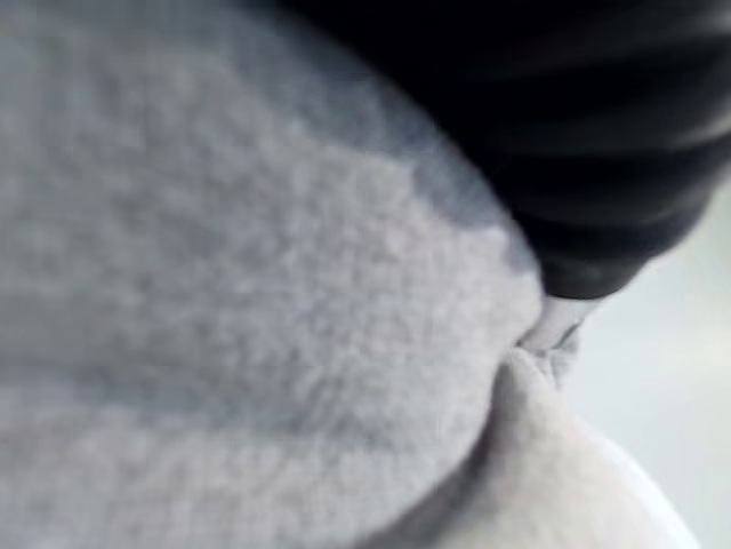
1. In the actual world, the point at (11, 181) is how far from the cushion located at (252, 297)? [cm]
Roughly 2.5 centimetres in a straight line.
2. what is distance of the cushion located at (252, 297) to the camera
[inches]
Approximately 1.7 inches.
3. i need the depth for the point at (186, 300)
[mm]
The depth is 40 millimetres.
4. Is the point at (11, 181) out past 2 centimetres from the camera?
Yes
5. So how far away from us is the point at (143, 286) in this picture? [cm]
About 3.8 centimetres from the camera.
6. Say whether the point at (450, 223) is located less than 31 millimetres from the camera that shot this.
No
